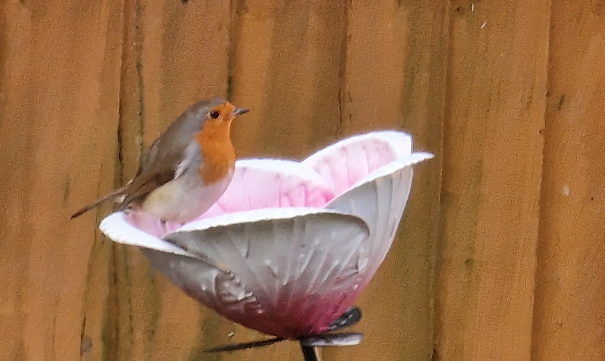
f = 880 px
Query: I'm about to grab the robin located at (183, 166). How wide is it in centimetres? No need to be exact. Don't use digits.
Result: Six centimetres
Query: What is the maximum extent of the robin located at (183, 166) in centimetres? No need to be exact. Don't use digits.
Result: Fourteen centimetres
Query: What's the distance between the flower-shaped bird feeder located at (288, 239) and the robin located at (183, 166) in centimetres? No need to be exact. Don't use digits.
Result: Eleven centimetres
